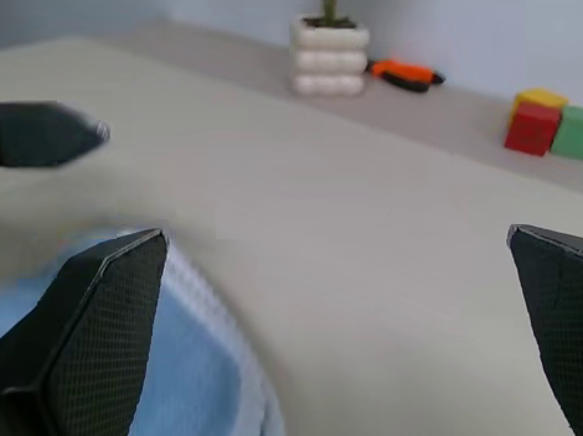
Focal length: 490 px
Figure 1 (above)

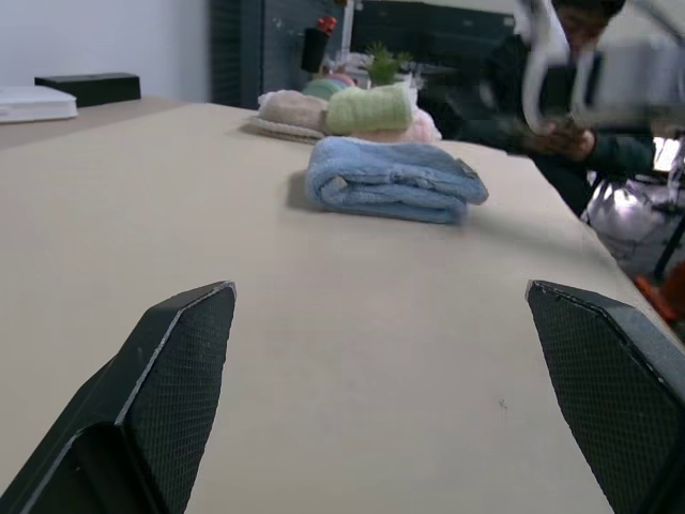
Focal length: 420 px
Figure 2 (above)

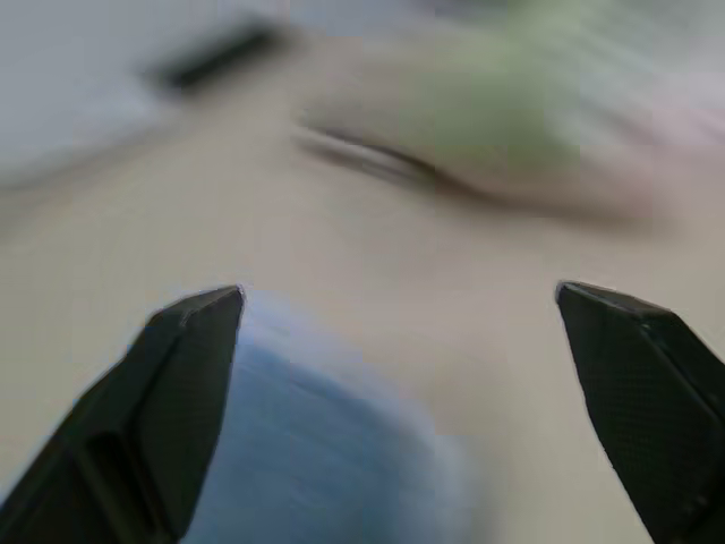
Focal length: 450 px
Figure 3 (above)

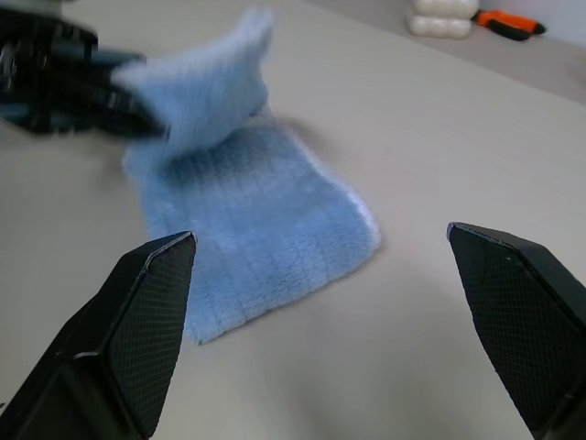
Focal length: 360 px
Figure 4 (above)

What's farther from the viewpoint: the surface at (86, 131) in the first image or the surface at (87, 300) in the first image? the surface at (86, 131) in the first image
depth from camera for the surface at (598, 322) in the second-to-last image roughly 8.4 centimeters
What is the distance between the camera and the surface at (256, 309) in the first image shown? roughly 27.2 centimeters
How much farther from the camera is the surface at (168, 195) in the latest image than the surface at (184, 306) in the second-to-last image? 16.8 centimeters
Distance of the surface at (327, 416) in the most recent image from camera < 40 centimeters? yes
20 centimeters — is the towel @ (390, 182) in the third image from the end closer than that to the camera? no
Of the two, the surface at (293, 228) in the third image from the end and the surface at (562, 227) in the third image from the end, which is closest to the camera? the surface at (293, 228) in the third image from the end
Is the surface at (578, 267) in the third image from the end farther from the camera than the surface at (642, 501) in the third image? yes
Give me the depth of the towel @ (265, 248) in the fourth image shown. roughly 21.5 centimeters
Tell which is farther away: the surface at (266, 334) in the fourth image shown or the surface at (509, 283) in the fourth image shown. the surface at (266, 334) in the fourth image shown
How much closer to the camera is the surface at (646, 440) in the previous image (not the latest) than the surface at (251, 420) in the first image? 13.8 centimeters
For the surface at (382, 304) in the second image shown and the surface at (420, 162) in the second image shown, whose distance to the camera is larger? the surface at (420, 162) in the second image shown
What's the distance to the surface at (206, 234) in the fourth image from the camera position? roughly 22.4 centimeters
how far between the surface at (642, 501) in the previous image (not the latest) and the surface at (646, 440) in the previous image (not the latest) roughly 1.0 centimeters
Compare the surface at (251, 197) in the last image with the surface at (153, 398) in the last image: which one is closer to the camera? the surface at (153, 398) in the last image
